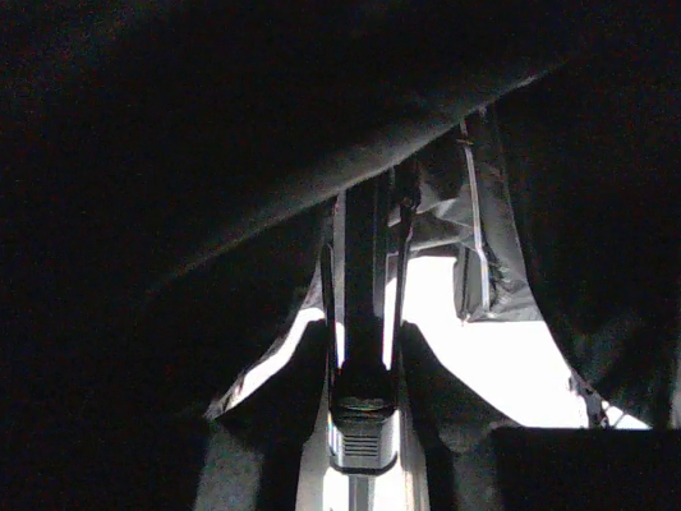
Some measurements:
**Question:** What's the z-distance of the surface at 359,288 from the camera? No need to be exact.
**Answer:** The surface at 359,288 sits about 10 centimetres away.

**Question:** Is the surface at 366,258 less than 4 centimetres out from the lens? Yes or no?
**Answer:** No.

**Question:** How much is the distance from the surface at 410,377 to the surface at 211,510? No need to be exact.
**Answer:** Around 7 centimetres, point to point.

